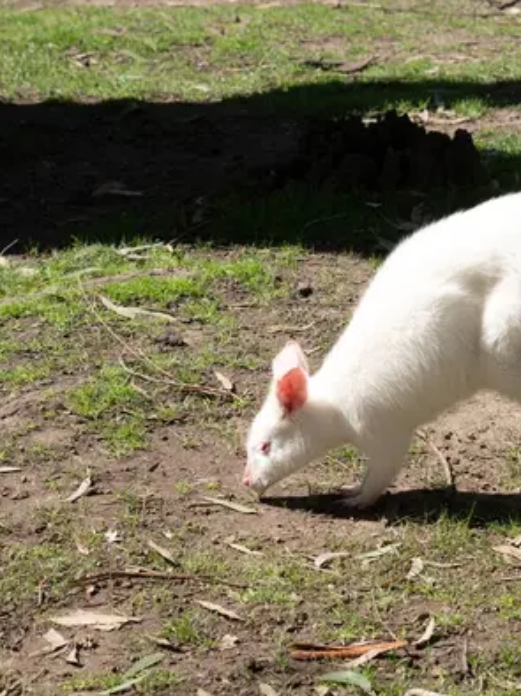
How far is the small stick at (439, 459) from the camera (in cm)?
541.0
